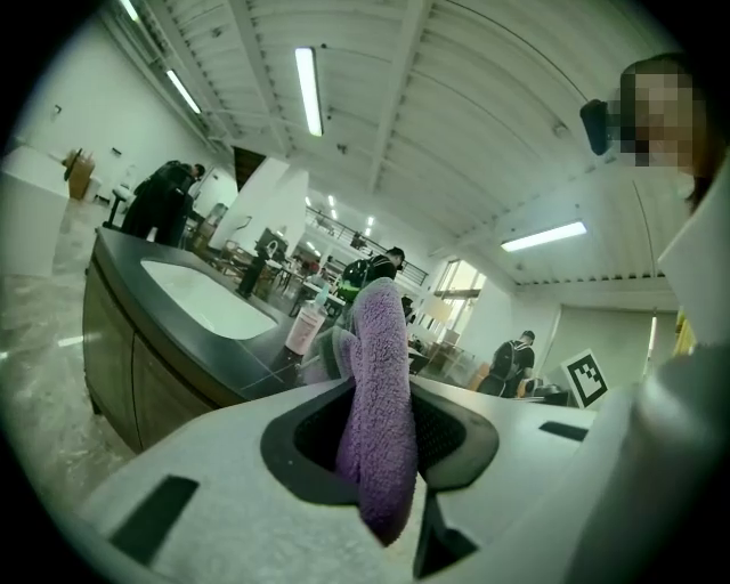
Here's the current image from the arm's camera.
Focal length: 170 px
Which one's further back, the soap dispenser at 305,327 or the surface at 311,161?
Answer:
surface at 311,161
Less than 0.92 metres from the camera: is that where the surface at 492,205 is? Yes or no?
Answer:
no
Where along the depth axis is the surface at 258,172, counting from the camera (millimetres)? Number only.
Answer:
2890
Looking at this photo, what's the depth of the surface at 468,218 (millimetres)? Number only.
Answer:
2553
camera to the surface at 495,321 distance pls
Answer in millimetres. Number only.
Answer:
3650
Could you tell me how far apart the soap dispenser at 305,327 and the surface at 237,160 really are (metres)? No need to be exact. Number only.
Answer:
5.63
